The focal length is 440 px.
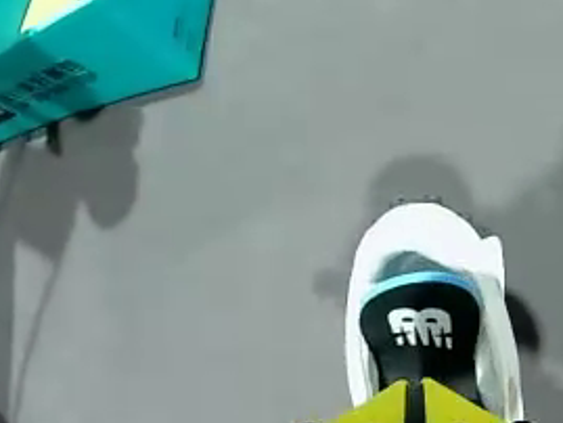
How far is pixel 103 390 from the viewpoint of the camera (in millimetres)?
375

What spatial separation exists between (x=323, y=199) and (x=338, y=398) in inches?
5.57

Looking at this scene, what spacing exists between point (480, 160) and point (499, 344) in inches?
5.85

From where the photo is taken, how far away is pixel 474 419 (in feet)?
0.270

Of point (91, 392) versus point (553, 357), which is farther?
point (91, 392)

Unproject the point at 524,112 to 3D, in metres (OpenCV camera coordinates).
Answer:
(0.166, -0.072, 0.272)

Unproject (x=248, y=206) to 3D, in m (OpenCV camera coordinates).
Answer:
(-0.026, -0.004, 0.342)

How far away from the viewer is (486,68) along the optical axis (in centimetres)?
28.8

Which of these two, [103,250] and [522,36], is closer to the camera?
[522,36]

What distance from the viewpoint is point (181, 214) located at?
0.366m

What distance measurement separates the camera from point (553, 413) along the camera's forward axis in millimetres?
230

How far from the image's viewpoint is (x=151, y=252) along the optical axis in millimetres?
373

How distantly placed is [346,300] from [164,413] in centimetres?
19.1

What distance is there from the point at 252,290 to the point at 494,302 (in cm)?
19.2

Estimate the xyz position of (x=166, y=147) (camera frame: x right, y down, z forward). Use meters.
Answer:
(-0.105, -0.055, 0.386)

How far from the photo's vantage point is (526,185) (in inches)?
10.39

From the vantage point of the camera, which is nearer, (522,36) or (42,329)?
(522,36)

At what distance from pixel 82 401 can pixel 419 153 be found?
38.7cm

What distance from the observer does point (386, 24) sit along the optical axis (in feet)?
1.067

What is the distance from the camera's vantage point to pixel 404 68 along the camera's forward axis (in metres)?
0.313

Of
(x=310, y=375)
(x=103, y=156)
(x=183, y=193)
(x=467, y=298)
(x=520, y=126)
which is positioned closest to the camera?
(x=467, y=298)

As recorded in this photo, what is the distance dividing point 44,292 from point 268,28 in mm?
346

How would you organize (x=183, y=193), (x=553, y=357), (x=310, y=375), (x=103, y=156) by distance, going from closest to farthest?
(x=553, y=357) → (x=310, y=375) → (x=183, y=193) → (x=103, y=156)
